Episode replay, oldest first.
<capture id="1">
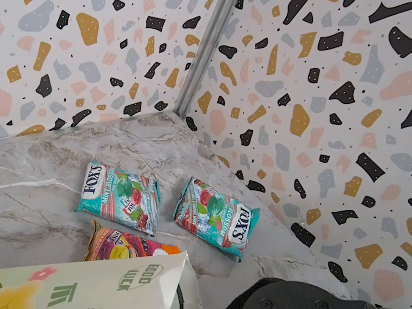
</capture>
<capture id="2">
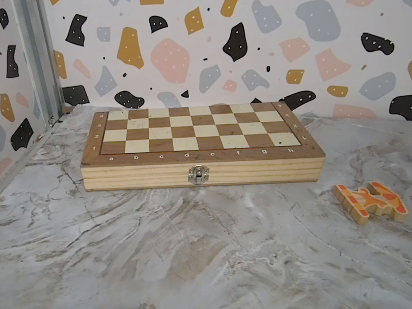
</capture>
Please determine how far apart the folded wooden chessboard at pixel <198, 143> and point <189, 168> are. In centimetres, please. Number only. 3.5
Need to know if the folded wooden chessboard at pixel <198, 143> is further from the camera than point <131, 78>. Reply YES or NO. NO
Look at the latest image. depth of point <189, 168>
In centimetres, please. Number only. 32.0
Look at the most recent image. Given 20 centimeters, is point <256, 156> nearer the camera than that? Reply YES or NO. NO
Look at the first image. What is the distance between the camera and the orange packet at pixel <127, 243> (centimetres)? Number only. 45.1
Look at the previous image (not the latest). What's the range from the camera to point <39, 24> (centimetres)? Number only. 50.1
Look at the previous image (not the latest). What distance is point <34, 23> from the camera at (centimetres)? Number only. 49.3
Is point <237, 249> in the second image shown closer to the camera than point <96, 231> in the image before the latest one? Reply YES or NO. YES
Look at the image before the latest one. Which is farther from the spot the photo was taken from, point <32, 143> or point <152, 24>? point <152, 24>
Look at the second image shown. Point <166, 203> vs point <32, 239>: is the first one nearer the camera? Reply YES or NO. NO
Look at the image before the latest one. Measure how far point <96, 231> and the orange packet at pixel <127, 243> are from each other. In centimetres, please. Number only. 5.0
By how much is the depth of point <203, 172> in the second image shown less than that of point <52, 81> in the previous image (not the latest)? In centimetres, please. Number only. 25.4
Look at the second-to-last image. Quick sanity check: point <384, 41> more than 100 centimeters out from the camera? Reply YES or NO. NO
